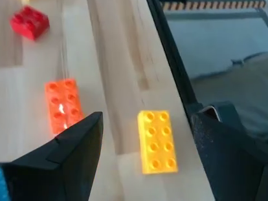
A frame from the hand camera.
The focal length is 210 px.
Prompt: Give your best guess for how wide the yellow block near column 157, row 139 is. Measure in centimeters. Say it as you would aloud.
Response: Four centimetres

Prompt: Estimate the actual length of the yellow block near column 157, row 139. Measure in centimeters. Say it as you would aloud.
Response: Six centimetres

Prompt: If I'm looking through this camera, how far away is the yellow block near column 157, row 139? Measure in centimeters. Say it as you would aloud.
Response: Twenty-two centimetres

